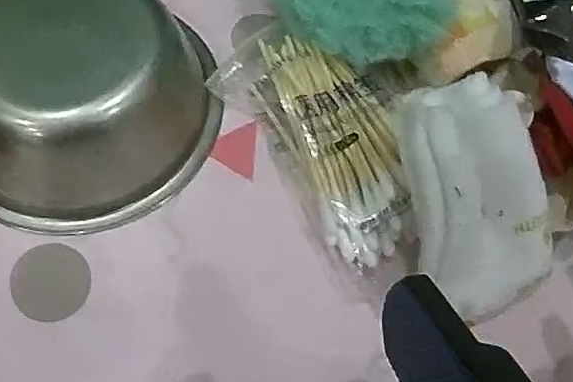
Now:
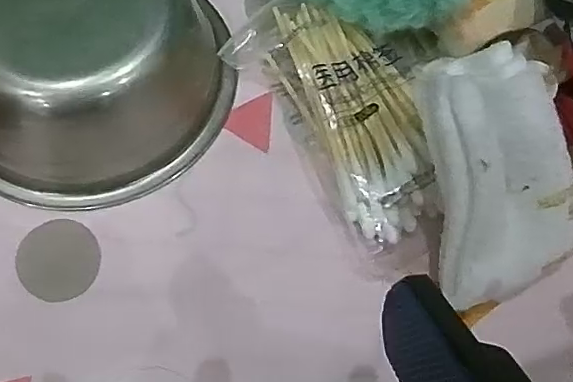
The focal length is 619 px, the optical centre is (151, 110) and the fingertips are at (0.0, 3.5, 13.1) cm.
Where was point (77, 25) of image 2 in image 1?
[70, 55]
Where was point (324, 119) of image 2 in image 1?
[306, 148]
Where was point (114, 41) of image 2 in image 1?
[106, 71]
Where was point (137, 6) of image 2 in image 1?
[128, 37]
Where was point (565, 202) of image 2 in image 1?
[540, 227]
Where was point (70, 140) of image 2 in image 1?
[62, 167]
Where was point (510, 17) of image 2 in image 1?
[489, 47]
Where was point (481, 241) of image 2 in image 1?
[457, 265]
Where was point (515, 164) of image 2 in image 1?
[491, 191]
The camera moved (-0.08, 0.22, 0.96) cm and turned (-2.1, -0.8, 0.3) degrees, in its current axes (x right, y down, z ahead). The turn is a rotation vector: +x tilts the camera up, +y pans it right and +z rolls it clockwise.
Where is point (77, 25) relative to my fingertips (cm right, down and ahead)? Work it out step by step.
Match in image 1: (70, 55)
Lens distortion: small
Without the rotation = (70, 55) rotated by (2.1, 0.8, -0.3) degrees = (78, 33)
Parallax in y = 33 - 25 = 8 px, too small to triangulate
Depth by eye ≈ 22.5 cm
Right of the camera = (x - centre x) × depth / focal length = (77 - 151) × 22.5 / 619 = -2.7 cm
Down from the camera = (y - centre y) × depth / focal length = (25 - 110) × 22.5 / 619 = -3.1 cm
Offset = (right, down, depth) - fingertips = (-2.7, -3.1, 22.5) - (0.0, 3.5, 13.1) = (-2.7, -6.6, 9.4) cm
Is that point where the fingertips would close? no
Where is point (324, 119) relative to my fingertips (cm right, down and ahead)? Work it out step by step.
Match in image 1: (306, 148)
Lens distortion: small
Without the rotation = (306, 148) rotated by (2.1, 0.8, -0.3) degrees = (315, 125)
Parallax in x = 315 - 324 = -9 px, too small to triangulate
Depth by eye ≈ 22.5 cm
Right of the camera ≈ 6.5 cm
Down from the camera ≈ 0.3 cm
Offset = (right, down, depth) - fingertips = (6.5, 0.3, 22.5) - (0.0, 3.5, 13.1) = (6.5, -3.2, 9.4) cm
Is that point where the fingertips would close? no
